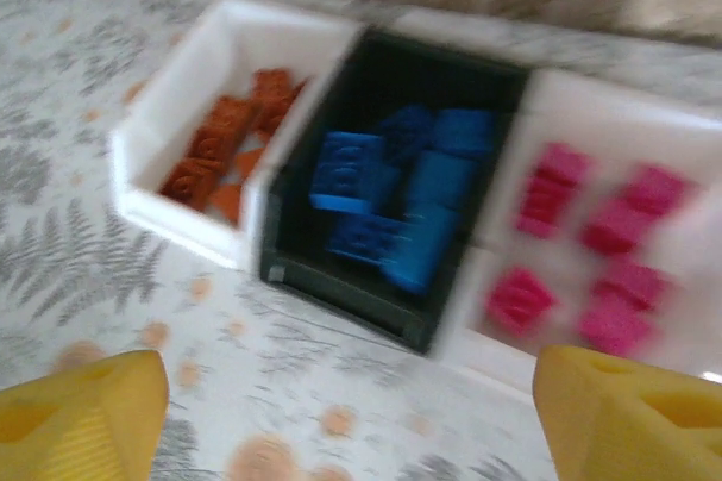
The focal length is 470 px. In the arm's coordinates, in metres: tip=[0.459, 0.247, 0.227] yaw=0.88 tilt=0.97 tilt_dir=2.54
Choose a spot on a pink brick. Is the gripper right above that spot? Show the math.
Pink brick: pixel (520, 301)
Spot straight below the gripper: (395, 432)
Gap right in the image: about 0.080 m
Gap up in the image: about 0.066 m
Image right, in the arm's axes = (cos(yaw), sin(yaw)) = (cos(0.88), sin(0.88)) = (0.637, 0.771)
Image up, in the arm's axes = (-sin(yaw), cos(yaw)) = (-0.771, 0.637)
Move = gap right * image right + gap up * image up = 0.080 * (0.637, 0.771) + 0.066 * (-0.771, 0.637) = (0.000, 0.104) m
New position = tip + move = (0.459, 0.247) + (0.000, 0.104) = (0.459, 0.351) m
Length of the move = sqrt(0.000^2 + 0.104^2) = 0.104 m
Lined up (within 0.02 m)? 0.104 >= 0.02, so no
